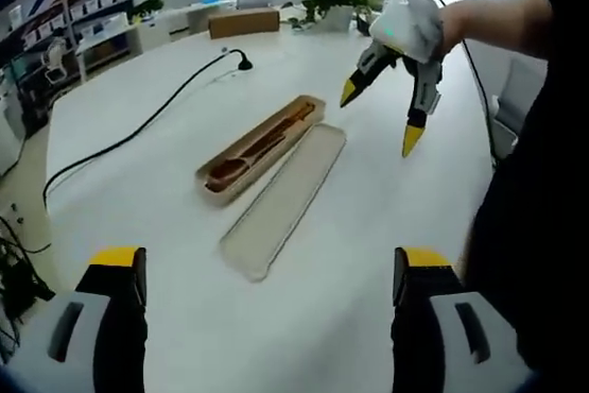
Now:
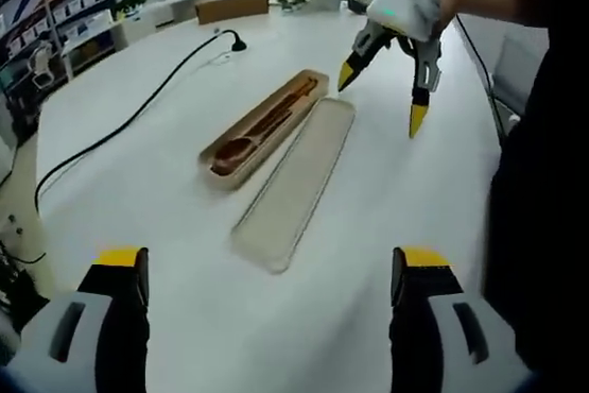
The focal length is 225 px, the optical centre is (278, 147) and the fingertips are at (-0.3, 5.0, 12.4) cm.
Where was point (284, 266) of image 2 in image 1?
[263, 275]
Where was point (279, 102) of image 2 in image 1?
[275, 125]
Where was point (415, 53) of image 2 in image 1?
[416, 74]
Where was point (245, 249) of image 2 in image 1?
[230, 258]
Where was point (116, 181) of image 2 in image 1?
[120, 187]
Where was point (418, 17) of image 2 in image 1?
[418, 38]
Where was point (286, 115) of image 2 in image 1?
[279, 139]
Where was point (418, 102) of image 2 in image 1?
[414, 123]
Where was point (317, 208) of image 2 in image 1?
[299, 225]
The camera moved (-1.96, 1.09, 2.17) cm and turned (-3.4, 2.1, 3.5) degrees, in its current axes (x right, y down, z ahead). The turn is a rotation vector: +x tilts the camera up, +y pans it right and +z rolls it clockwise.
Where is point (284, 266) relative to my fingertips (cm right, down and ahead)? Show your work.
Same point in image 1: (263, 275)
Lens distortion: too large to triangulate
Estimated depth ≈ 16.7 cm
Right of the camera ≈ 0.6 cm
Down from the camera ≈ 9.8 cm
Offset = (right, down, depth) − fingertips = (0.6, 9.8, 16.7) − (-0.3, 5.0, 12.4) = (0.9, 4.8, 4.3) cm
Would the fingertips close on that exact spot? no
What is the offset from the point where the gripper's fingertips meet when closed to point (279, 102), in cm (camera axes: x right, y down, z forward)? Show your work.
Same point in image 1: (275, 125)
Lens distortion: small
Without the rotation = (275, 125) rotated by (3.4, -2.1, -3.5) degrees = (265, 112)
Shift in x = 265 − 279 = -14 px
Pixels from centre = 265 − 278 = -13 px
Depth = (focal length × move right − pixels from centre × move ahead) / shift = (225 × (-1.96) − (-13) × 2.17) / (-14) = (-441 − (-28.21)) / (-14) = -412.79 / (-14) = 29.5 cm
Right of the camera = (x − centre x) × depth / focal length = (279 − 278) × 29.5 / 225 = 0.1 cm
Down from the camera = (y − centre y) × depth / focal length = (102 − 147) × 29.5 / 225 = -5.9 cm
Offset = (right, down, depth) − fingertips = (0.1, -5.9, 29.5) − (-0.3, 5.0, 12.4) = (0.4, -10.9, 17.1) cm
Would the fingertips close on that exact spot? no
